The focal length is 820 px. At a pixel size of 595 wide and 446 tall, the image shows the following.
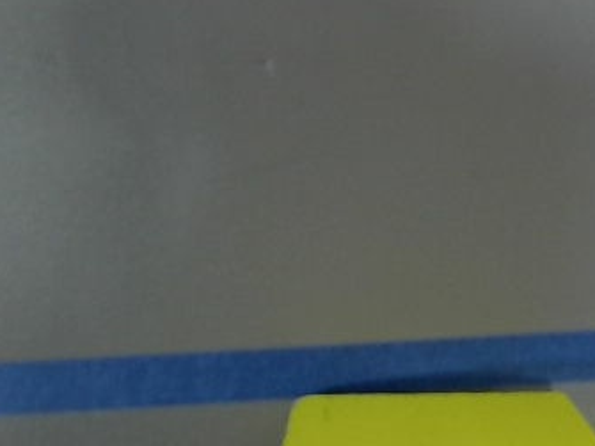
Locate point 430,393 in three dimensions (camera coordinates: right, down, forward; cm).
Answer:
(2.5, 3.2, 15.5)

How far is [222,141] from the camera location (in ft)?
0.489

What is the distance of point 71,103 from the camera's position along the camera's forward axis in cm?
14.9

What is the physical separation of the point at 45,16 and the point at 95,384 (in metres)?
0.066

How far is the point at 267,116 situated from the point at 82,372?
0.190ft

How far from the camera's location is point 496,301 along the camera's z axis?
0.498 ft

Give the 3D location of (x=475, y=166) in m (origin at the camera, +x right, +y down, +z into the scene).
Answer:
(0.032, -0.010, 0.149)

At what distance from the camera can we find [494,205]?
0.150m

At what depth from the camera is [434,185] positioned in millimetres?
149

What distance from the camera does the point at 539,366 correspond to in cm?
15.3

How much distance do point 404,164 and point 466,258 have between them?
0.069 ft

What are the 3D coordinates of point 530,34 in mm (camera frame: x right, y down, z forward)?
(42, -34, 146)

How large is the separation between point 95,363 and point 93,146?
0.040 metres

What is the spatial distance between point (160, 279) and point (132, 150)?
2.4cm

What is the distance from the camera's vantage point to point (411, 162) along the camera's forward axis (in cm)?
14.9

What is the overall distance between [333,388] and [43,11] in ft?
0.278

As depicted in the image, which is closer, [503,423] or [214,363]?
[503,423]

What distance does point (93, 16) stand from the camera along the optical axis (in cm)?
14.7

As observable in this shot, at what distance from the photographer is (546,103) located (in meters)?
0.147
